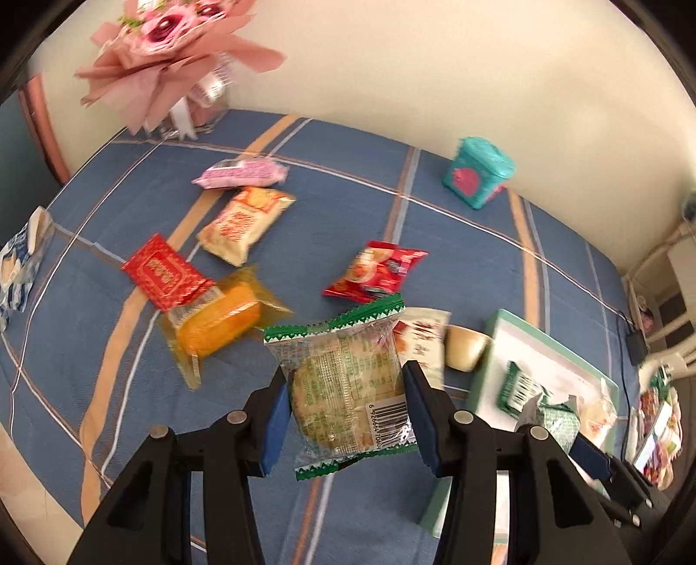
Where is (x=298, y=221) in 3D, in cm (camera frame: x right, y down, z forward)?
(-5.3, -8.4, 28.3)

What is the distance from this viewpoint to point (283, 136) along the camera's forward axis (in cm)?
35.9

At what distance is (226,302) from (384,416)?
14.5 centimetres

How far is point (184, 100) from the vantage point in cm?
25.1

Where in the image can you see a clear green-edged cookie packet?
(343, 391)

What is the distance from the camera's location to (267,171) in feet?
0.848

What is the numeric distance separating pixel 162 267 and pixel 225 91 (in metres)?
0.378

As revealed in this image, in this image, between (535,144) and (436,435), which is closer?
(436,435)

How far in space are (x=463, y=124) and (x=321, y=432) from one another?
503 mm

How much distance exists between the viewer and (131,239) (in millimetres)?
239

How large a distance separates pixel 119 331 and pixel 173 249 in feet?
0.344

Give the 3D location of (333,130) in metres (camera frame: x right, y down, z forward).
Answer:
(-0.023, -0.283, 0.386)

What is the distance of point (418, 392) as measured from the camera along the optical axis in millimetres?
90

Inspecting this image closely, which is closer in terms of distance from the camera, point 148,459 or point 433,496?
point 148,459

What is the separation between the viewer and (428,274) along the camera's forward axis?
280 millimetres

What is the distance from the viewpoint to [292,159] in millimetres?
331

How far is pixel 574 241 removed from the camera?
0.393 m

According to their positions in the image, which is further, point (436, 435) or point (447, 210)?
point (447, 210)
